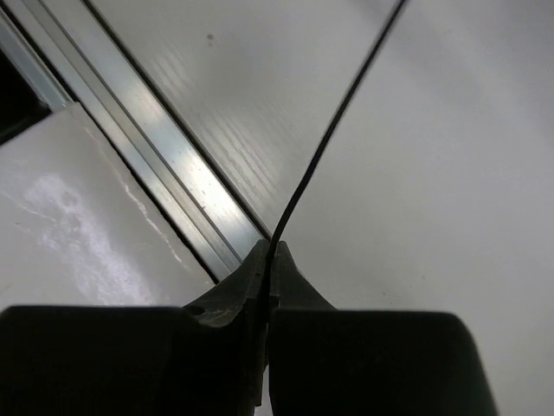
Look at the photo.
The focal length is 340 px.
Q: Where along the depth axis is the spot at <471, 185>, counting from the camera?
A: around 0.226 meters
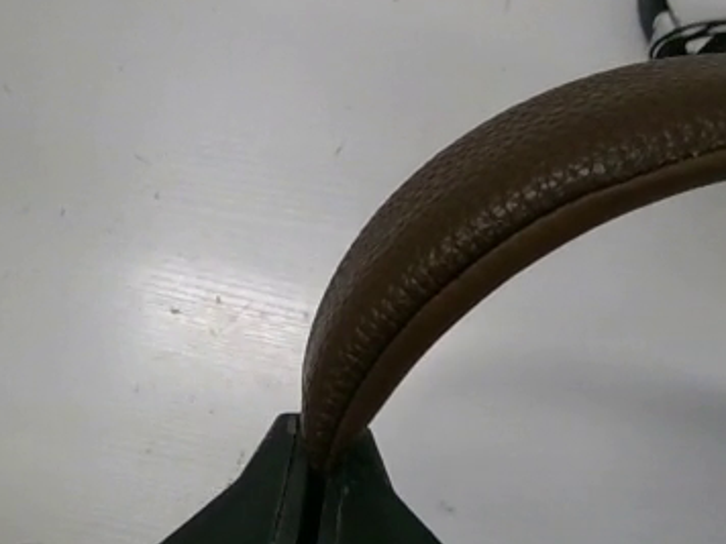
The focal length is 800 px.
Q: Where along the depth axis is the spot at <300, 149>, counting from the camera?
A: around 0.472 meters
